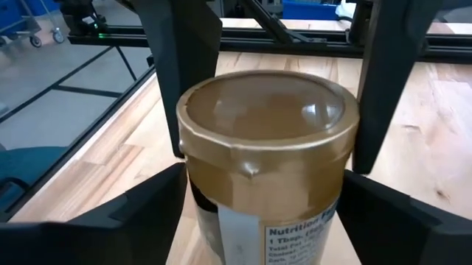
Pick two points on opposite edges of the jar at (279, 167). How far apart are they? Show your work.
True span ≈ 4.7 cm
Opposite edges: (187, 167), (344, 167)
Span in the image = 344 − 187 = 157 px
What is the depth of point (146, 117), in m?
0.342
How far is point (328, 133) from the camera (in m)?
0.061
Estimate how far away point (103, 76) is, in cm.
226.4
